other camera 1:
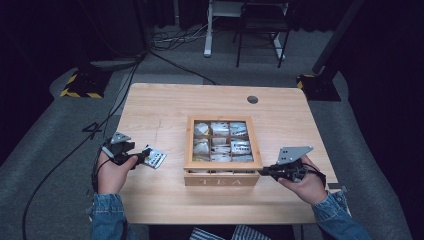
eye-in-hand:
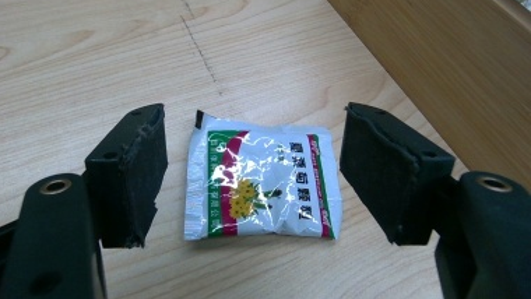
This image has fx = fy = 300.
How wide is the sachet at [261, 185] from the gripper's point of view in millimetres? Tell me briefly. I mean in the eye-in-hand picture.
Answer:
Just about 82 mm.
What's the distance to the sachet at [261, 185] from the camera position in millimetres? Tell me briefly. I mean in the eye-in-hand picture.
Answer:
Around 156 mm.
